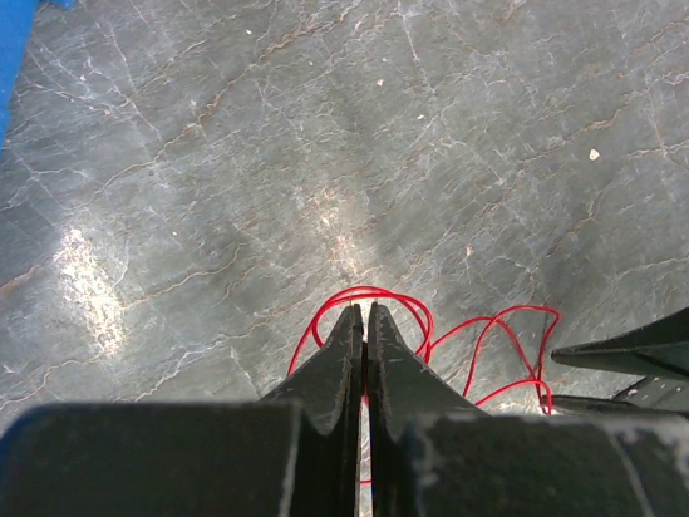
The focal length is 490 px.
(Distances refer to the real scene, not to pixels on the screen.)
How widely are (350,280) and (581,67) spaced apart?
0.177 meters

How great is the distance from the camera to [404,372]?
9.4cm

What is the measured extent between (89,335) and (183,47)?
0.125 metres

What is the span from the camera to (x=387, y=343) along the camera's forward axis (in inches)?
4.35

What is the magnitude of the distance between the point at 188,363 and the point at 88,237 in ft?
0.218

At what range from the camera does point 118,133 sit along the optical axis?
0.202 meters

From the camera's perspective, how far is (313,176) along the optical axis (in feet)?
0.746

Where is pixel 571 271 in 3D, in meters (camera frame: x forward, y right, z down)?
(0.278, 0.132, 0.008)

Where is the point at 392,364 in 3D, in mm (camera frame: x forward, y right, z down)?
(98, 10, 21)

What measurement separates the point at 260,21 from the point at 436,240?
0.130m

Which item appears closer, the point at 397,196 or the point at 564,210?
the point at 397,196

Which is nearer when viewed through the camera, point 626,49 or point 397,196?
point 397,196

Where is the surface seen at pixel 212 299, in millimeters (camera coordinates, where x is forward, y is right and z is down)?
(220, -58, 18)

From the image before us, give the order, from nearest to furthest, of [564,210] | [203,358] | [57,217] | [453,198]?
[57,217] < [203,358] < [453,198] < [564,210]

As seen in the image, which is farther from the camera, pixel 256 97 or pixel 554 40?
pixel 554 40

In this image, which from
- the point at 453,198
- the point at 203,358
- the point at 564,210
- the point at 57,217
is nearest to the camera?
the point at 57,217

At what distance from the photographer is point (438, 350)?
10.11 inches

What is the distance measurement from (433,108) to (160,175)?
0.132m

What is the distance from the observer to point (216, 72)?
210mm

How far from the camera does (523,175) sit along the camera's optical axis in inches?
10.30

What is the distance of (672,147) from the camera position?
0.292 metres

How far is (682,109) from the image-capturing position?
0.957 feet

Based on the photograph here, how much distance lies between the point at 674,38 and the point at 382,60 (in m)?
0.194
